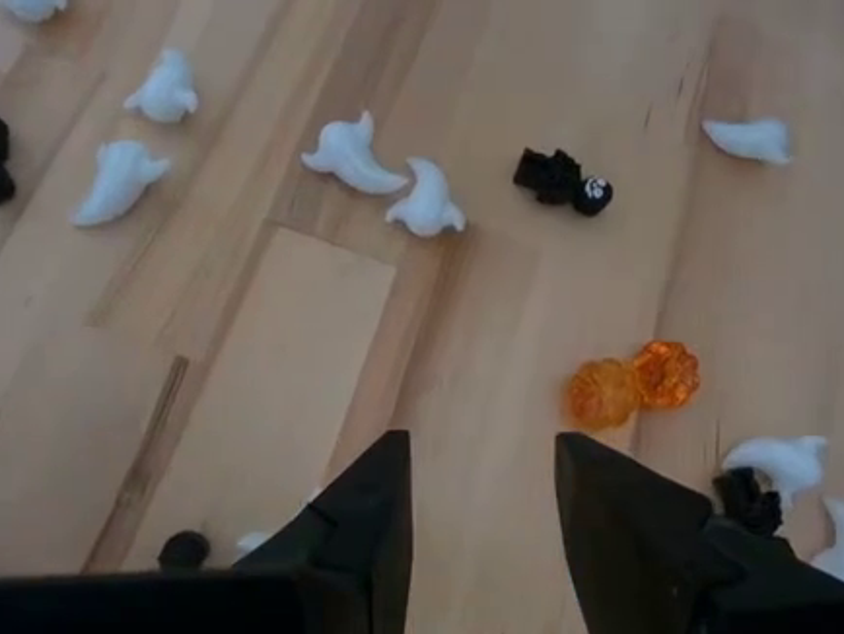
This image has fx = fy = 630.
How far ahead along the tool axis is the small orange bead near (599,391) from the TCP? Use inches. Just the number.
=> 3.6
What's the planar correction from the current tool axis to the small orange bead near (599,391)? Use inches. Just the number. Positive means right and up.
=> 1.5, -1.0
